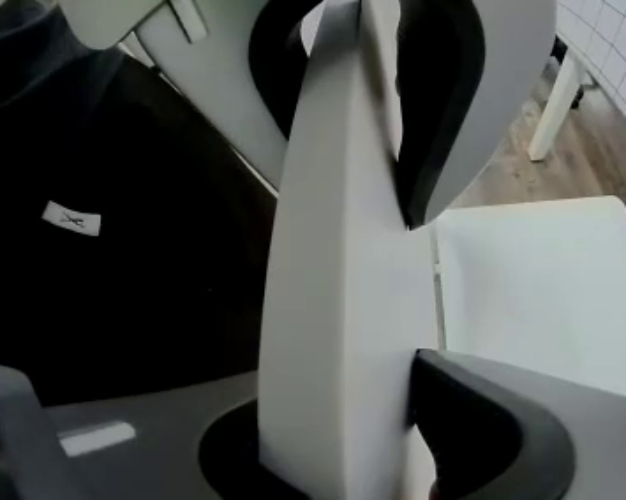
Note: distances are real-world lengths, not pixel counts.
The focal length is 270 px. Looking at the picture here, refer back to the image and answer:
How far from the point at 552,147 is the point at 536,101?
0.864ft

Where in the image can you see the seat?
[545, 289]

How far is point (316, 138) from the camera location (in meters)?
0.073

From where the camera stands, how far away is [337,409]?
4.7 cm

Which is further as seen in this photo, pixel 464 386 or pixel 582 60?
pixel 582 60

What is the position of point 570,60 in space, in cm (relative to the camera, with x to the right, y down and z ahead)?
(60.5, -47.0, 35.3)

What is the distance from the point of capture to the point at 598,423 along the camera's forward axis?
0.089 ft

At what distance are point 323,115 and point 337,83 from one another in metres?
0.013

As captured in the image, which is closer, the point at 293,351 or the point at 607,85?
the point at 293,351

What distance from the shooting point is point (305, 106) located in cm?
8.0

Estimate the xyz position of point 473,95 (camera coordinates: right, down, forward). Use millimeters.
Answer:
(40, -41, 54)

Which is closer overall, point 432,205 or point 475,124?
point 475,124

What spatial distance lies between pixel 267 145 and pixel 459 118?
57mm

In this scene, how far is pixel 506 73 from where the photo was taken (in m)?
0.047

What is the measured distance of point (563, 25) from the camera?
31.0 cm

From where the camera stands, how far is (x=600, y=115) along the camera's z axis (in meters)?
0.629

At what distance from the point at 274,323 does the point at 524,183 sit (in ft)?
3.412

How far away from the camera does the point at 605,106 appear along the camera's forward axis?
24.53 inches
